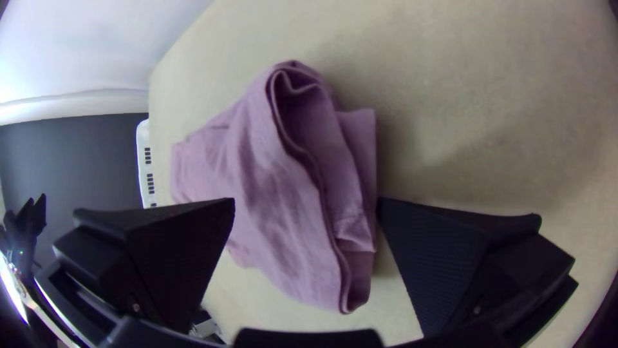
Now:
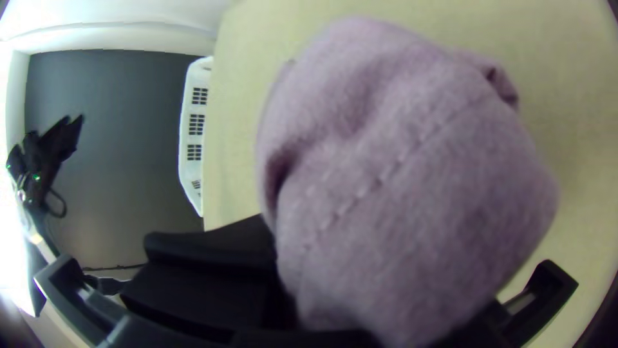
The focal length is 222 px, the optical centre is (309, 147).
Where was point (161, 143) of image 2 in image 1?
[129, 203]
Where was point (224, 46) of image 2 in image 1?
[154, 109]
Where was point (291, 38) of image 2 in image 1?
[187, 102]
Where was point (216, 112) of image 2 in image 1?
[157, 173]
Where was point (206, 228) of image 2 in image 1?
hidden
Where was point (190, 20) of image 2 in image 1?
[129, 83]
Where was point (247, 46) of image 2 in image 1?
[165, 109]
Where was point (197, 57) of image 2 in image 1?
[145, 117]
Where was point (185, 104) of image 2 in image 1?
[139, 163]
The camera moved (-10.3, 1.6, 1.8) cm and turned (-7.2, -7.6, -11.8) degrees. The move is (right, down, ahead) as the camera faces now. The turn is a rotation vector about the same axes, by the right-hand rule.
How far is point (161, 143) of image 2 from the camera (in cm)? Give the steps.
Match in image 1: (129, 203)
Lens distortion: too large to triangulate
Estimated depth ~ 131.8 cm
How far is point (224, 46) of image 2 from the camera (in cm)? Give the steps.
Match in image 1: (154, 109)
Lens distortion: too large to triangulate
Estimated depth ~ 50.0 cm
